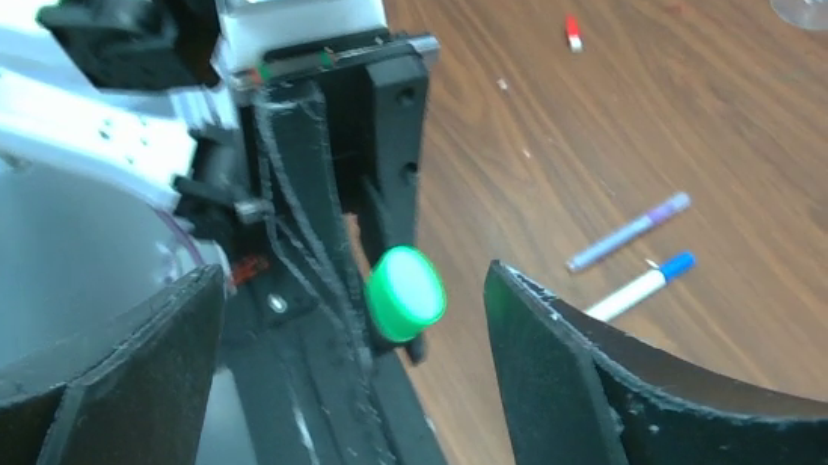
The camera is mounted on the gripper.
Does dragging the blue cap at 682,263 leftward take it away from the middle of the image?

No

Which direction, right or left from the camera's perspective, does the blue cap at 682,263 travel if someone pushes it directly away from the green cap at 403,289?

Right

